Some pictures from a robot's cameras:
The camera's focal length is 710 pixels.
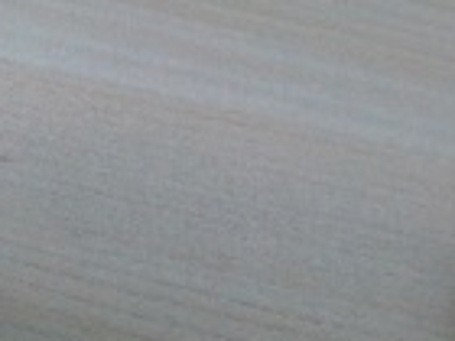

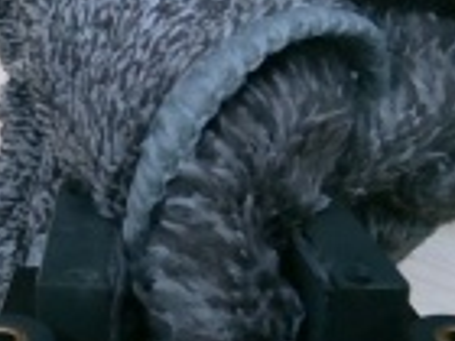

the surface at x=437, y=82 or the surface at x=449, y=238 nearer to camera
the surface at x=437, y=82
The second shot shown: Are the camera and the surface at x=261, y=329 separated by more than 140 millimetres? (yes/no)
no
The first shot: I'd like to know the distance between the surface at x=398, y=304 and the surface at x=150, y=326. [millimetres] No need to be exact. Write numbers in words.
thirty-six millimetres
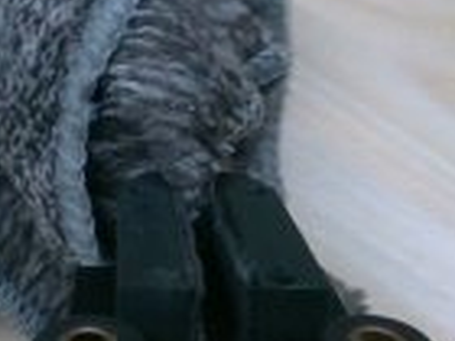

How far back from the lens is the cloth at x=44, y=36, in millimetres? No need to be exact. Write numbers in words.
ninety-three millimetres
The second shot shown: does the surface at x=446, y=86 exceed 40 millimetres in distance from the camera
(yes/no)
yes
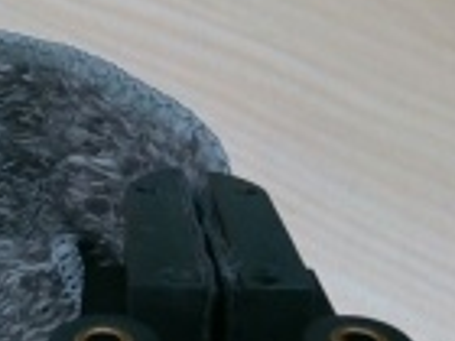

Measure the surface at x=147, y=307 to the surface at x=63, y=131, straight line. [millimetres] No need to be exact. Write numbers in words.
eighty-seven millimetres
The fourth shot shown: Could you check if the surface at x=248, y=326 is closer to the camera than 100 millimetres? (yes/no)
yes
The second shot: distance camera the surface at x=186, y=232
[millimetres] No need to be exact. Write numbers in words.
seventy-eight millimetres
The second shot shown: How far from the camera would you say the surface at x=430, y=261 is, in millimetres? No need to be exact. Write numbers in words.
one hundred ninety-five millimetres
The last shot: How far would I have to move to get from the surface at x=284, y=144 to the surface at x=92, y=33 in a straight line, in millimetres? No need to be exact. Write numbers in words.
ninety-four millimetres
